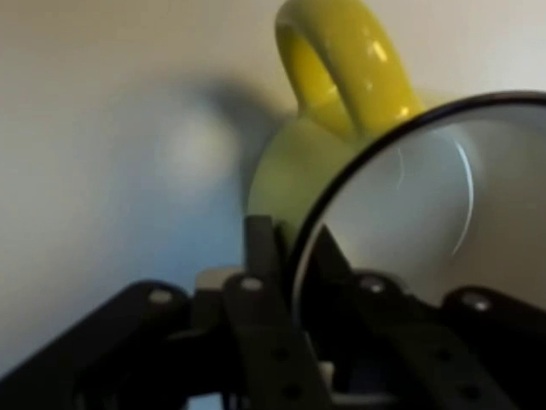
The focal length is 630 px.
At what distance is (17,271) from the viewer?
0.656ft

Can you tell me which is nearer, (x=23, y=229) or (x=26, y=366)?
(x=26, y=366)

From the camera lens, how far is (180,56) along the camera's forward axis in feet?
0.634

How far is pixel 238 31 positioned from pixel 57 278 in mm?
100

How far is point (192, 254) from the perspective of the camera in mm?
208

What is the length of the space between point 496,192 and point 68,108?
13.5 centimetres

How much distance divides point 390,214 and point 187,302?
107 millimetres

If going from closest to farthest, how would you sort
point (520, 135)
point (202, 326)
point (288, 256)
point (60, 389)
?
point (60, 389)
point (202, 326)
point (288, 256)
point (520, 135)

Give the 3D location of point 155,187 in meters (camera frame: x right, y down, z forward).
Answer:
(-0.038, -0.006, 0.201)

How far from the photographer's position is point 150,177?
0.200 meters

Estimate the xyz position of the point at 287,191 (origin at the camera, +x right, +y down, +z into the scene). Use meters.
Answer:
(0.003, -0.003, 0.160)

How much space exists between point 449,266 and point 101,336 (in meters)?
0.140

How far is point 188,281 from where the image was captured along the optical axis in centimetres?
21.0

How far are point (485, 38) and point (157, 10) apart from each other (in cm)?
10.3

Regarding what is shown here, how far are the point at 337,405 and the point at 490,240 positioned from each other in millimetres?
126

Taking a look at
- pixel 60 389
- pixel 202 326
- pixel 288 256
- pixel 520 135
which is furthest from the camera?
pixel 520 135

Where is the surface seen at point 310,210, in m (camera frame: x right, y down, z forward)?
(0.008, 0.001, 0.136)

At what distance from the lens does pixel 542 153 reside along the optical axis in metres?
0.188

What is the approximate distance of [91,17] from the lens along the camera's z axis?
18.6cm

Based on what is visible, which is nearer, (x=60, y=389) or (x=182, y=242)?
(x=60, y=389)

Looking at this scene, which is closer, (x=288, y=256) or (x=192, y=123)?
(x=288, y=256)

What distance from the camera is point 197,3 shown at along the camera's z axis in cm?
19.1

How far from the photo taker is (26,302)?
7.98 inches
